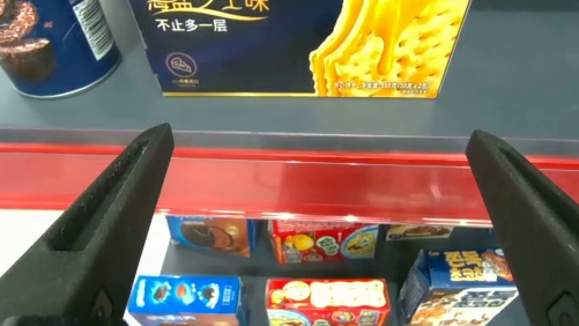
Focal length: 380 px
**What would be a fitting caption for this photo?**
A gripper reaches toward store shelves stocked with packaged snacks.

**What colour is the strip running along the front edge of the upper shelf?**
Red

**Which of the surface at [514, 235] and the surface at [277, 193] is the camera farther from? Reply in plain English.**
Of the surface at [514, 235] and the surface at [277, 193], the camera is farther from the surface at [277, 193].

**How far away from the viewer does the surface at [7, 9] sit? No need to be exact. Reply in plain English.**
The depth at the surface at [7, 9] is 180 millimeters.

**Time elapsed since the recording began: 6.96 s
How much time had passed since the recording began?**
6.96 seconds had passed since the recording began.

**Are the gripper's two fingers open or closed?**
Open

